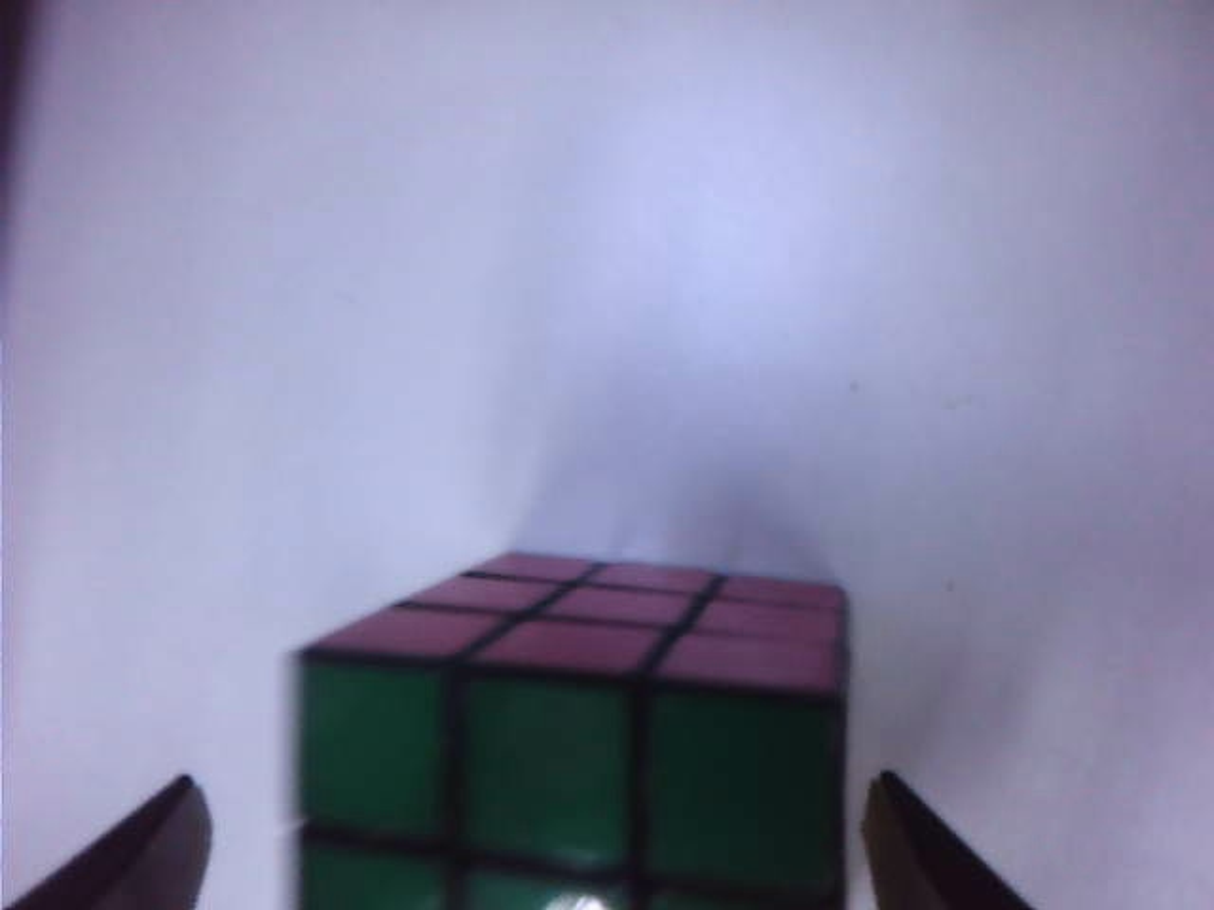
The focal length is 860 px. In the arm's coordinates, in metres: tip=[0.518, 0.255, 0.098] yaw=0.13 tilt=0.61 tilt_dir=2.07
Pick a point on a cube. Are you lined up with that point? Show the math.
Cube: pixel (554, 730)
Going straight down, the gripper lands at: (537, 787)
Gap right in the picture ≈ 0.004 m
Gap up in the picture ≈ 0.010 m
Picture right, in the arm's axes = (cos(yaw), sin(yaw)) = (cos(0.13), sin(0.13)) = (0.992, 0.130)
Picture up, in the arm's axes = (-sin(yaw), cos(yaw)) = (-0.130, 0.992)
Move = gap right * picture right + gap up * picture up = 0.004 * (0.992, 0.130) + 0.010 * (-0.130, 0.992) = (0.003, 0.010) m
New position = tip + move = (0.518, 0.255) + (0.003, 0.010) = (0.521, 0.265) m
Length of the move = sqrt(0.003^2 + 0.010^2) = 0.010 m
Lined up (within 0.02 m)? 0.010 < 0.02, so yes
